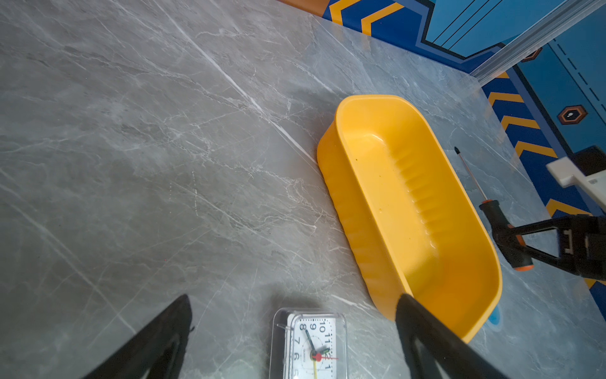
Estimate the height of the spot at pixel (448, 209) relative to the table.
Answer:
~4 cm
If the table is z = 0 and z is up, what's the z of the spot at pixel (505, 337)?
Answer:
~0 cm
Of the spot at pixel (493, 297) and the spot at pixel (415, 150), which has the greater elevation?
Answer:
The spot at pixel (493, 297)
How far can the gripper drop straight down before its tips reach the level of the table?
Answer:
~11 cm
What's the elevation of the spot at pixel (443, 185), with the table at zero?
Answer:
~5 cm
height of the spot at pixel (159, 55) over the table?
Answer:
~0 cm
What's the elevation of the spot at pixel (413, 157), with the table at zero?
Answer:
~3 cm
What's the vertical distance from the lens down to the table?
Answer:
~20 cm
